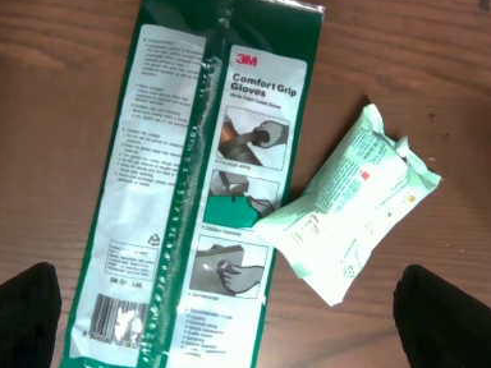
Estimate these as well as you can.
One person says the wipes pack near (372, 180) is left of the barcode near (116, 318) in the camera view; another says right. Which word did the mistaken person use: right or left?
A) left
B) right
A
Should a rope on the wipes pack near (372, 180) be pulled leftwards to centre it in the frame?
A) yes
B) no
A
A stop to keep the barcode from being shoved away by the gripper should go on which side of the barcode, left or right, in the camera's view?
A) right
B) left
B
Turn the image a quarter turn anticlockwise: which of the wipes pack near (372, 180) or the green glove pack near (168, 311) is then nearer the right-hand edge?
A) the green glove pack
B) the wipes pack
A
